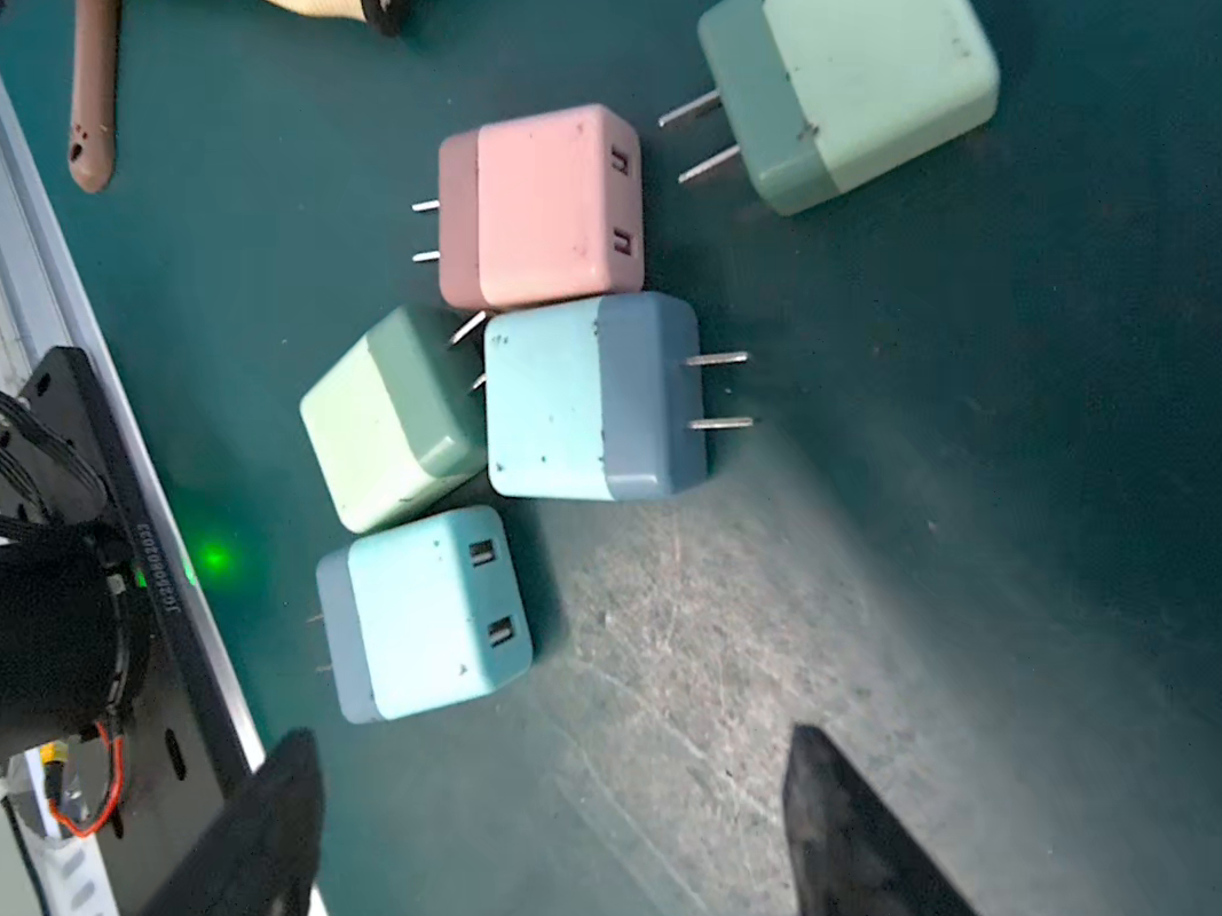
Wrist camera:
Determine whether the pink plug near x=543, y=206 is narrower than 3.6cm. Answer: No.
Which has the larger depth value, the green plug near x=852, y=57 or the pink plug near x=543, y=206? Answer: The pink plug.
